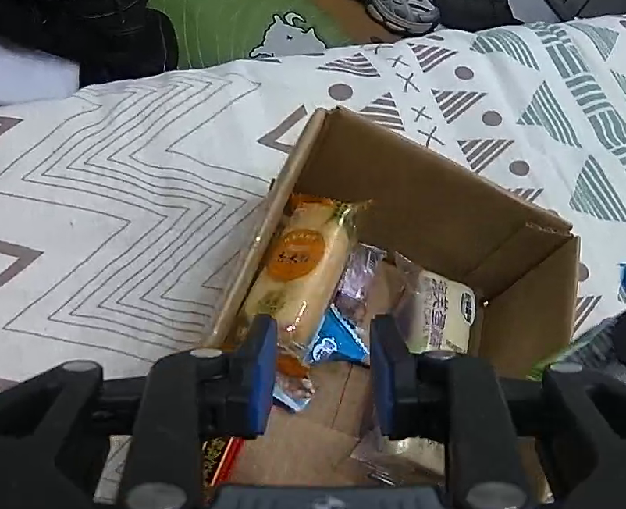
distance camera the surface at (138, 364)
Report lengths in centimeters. 27.8
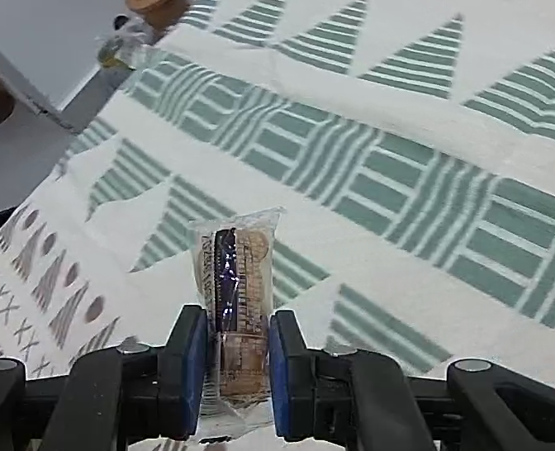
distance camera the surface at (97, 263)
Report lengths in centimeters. 39.7
